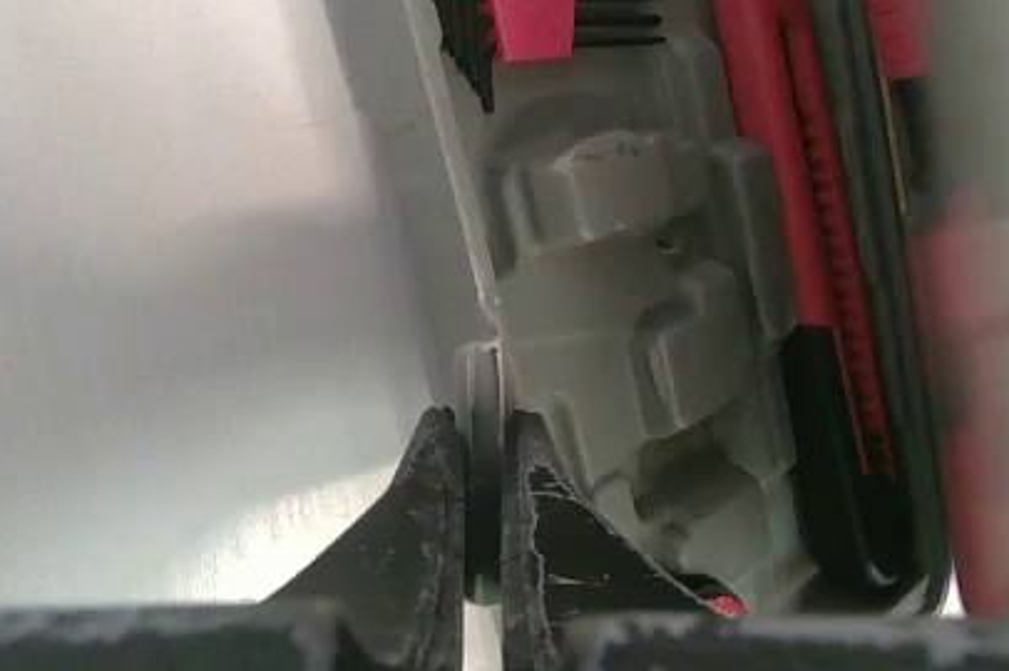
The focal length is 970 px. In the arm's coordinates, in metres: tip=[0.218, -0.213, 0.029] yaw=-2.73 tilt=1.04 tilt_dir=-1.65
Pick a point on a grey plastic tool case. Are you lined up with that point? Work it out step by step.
Grey plastic tool case: pixel (590, 222)
Where the gripper would land if lowered vertically: (407, 425)
Error right in the picture ≈ 0.022 m
Error up in the picture ≈ 0.034 m
Picture right, in the arm's axes = (cos(yaw), sin(yaw)) = (cos(-2.73), sin(-2.73)) = (-0.916, -0.400)
Picture up, in the arm's axes = (-sin(yaw), cos(yaw)) = (0.400, -0.916)
Move = error right * picture right + error up * picture up = 0.022 * (-0.916, -0.400) + 0.034 * (0.400, -0.916) = (-0.007, -0.040) m
New position = tip + move = (0.218, -0.213) + (-0.007, -0.040) = (0.211, -0.253) m
Length of the move = sqrt((-0.007)^2 + (-0.040)^2) = 0.041 m
Lined up (within 0.02 m)? 0.041 >= 0.02, so no
